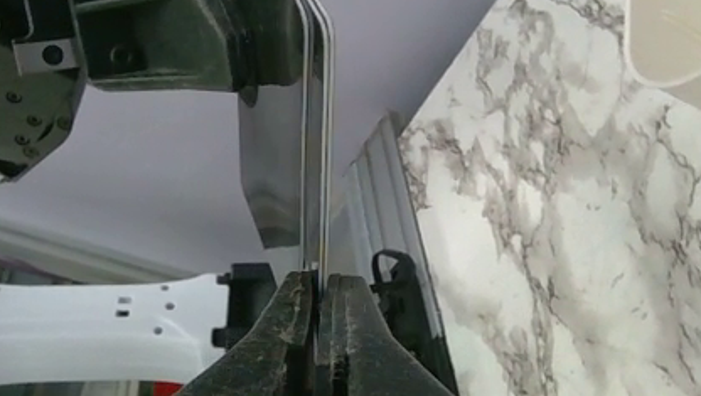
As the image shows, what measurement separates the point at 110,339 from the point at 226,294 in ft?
0.25

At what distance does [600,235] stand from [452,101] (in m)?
0.24

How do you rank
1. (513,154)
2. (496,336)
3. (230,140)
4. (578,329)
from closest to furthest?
(578,329) → (496,336) → (513,154) → (230,140)

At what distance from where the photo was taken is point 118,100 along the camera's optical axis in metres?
0.70

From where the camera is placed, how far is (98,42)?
0.690ft

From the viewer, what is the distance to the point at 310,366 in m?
0.10

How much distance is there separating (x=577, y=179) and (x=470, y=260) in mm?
109

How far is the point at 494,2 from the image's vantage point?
664 mm

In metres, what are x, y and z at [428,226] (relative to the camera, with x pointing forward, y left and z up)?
(0.596, -0.064, -0.023)

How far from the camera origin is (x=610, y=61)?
0.45 metres

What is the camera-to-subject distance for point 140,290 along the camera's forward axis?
1.551ft

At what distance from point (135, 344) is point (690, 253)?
319mm

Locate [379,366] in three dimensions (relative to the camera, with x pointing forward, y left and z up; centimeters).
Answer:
(9.3, -0.4, -2.1)

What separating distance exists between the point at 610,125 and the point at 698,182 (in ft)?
0.27

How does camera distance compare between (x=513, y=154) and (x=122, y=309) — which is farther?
(x=513, y=154)

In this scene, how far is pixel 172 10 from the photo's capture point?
0.627 ft

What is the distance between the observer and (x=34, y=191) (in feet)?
2.52

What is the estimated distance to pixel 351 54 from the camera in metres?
0.69

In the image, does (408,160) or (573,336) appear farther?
(408,160)

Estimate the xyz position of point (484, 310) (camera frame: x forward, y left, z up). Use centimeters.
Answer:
(49.0, -9.0, -7.6)

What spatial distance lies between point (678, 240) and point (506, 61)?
24.7 cm

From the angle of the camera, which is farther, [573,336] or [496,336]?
[496,336]

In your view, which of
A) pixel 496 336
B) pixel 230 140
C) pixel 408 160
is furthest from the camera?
pixel 230 140
